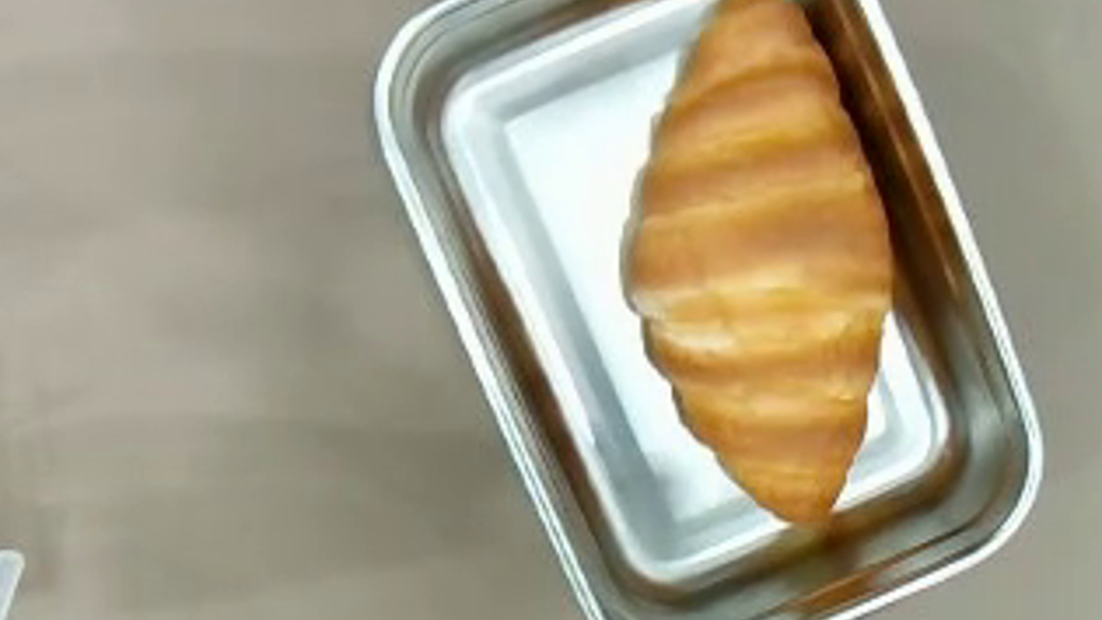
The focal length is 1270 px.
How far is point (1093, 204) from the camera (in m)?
0.36
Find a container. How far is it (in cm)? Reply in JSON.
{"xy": [519, 96], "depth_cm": 35.5}
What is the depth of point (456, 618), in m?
0.38
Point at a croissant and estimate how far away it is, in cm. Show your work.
Position in the image: (760, 271)
Endpoints: (627, 253), (890, 253)
Span in pixels = 890 - 627 = 263 px
True span: about 6.9 cm
Depth = focal length * true span / span in pixels = 1270 * 6.9 / 263 = 33.3 cm
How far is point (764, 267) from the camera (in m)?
0.32
